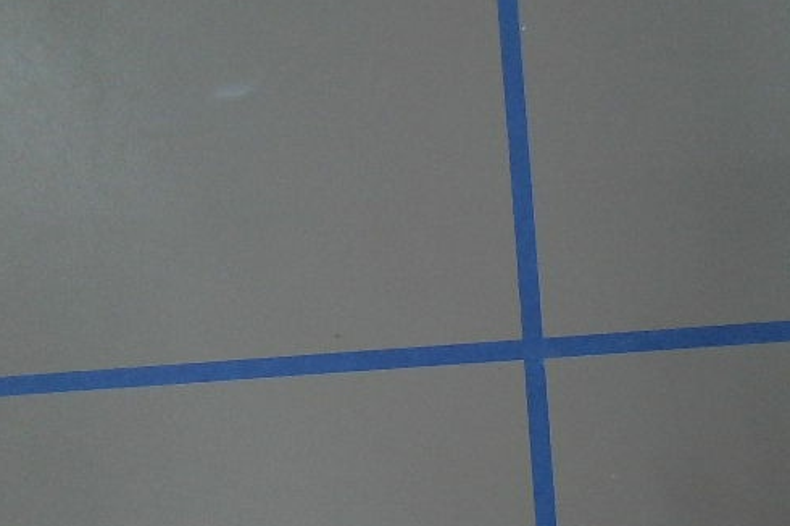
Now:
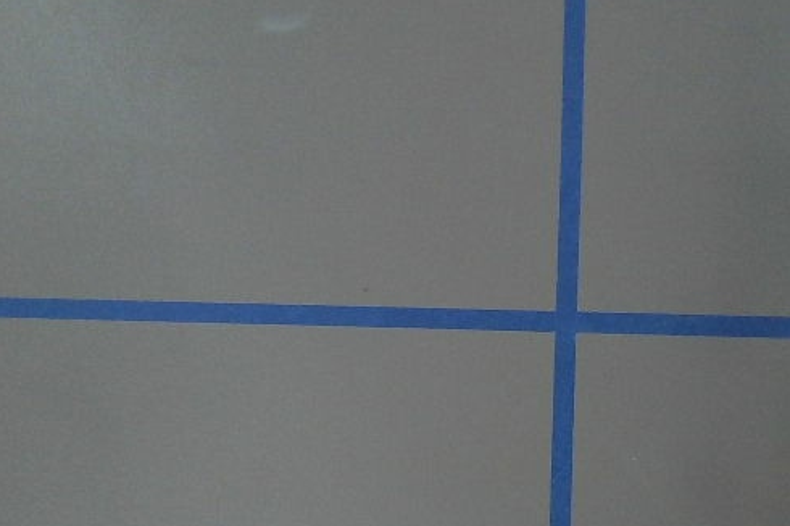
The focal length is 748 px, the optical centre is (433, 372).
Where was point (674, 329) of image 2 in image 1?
[639, 346]
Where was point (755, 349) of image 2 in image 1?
[719, 357]
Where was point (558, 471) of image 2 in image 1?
[541, 495]
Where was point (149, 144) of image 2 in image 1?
[116, 217]
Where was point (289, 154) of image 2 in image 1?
[251, 213]
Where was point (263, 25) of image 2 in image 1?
[215, 93]
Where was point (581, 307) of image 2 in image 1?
[546, 333]
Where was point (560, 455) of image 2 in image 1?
[541, 479]
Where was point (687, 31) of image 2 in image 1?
[621, 59]
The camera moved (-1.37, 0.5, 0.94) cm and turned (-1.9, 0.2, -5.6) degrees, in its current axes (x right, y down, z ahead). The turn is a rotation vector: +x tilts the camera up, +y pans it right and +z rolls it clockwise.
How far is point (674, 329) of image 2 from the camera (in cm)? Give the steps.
Same point in image 1: (639, 346)
Lens distortion: small
Without the rotation = (639, 346) rotated by (1.9, -0.2, 5.6) degrees = (639, 341)
Disparity in x = 639 − 674 = -35 px
Pixels from centre = 639 − 433 = 206 px
Depth = (focal length × move right − pixels from centre × move ahead) ÷ disparity = (748 × (-1.37) − 206 × 0.94) ÷ (-35) = (-1024.76 − 193.64) ÷ (-35) = -1218.4 ÷ (-35) = 34.8 cm
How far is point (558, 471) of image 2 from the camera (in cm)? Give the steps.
Same point in image 1: (541, 495)
Lens distortion: small
Without the rotation = (541, 495) rotated by (1.9, -0.2, 5.6) degrees = (527, 479)
Disparity in x = 527 − 558 = -31 px
Pixels from centre = 527 − 433 = 94 px
Depth = (focal length × move right − pixels from centre × move ahead) ÷ disparity = (748 × (-1.37) − 94 × 0.94) ÷ (-31) = (-1024.76 − 88.36) ÷ (-31) = -1113.12 ÷ (-31) = 35.9 cm
